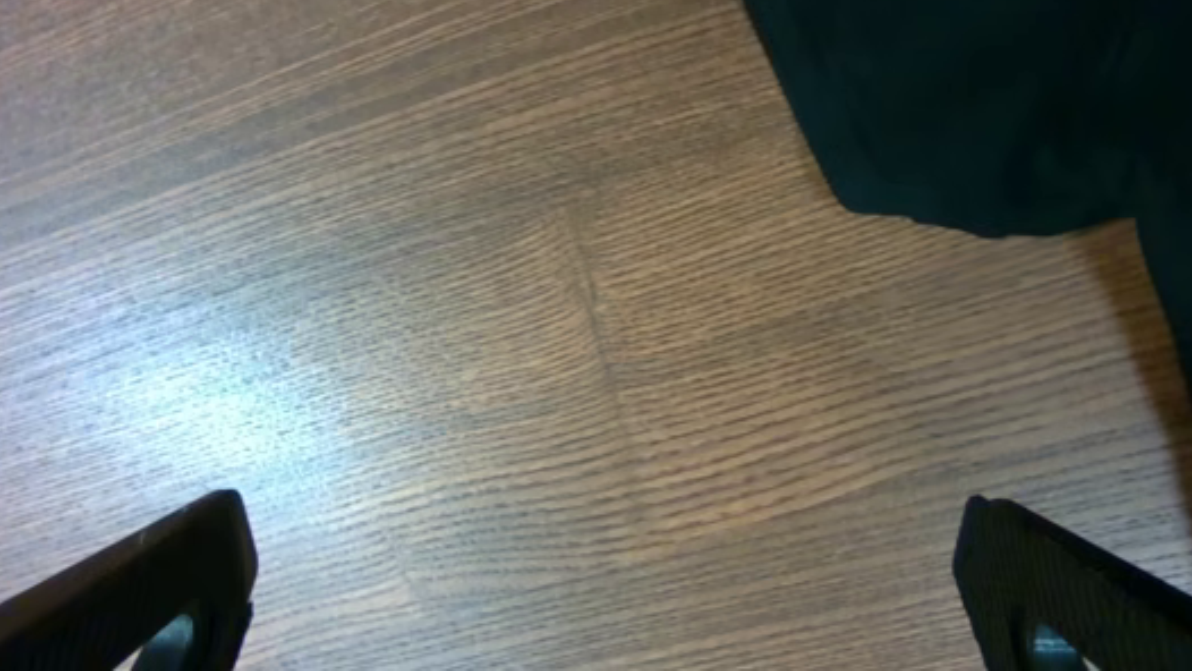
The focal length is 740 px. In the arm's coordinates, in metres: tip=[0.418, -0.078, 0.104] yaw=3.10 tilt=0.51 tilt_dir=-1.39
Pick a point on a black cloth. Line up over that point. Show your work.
Black cloth: pixel (1043, 21)
Spot straight below the gripper: (670, 412)
Gap right in the image ≈ 0.095 m
Gap up in the image ≈ 0.101 m
Image right, in the arm's axes = (cos(yaw), sin(yaw)) = (cos(3.10), sin(3.10)) = (-0.999, 0.042)
Image up, in the arm's axes = (-sin(yaw), cos(yaw)) = (-0.042, -0.999)
Move = gap right × image right + gap up × image up = 0.095 × (-0.999, 0.042) + 0.101 × (-0.042, -0.999) = (-0.099, -0.097) m
New position = tip + move = (0.418, -0.078) + (-0.099, -0.097) = (0.319, -0.175) m
Distance to move = √((-0.099)² + (-0.097)²) = 0.139 m
Already lined up (within 0.02 m)? 0.139 ≥ 0.02, so no
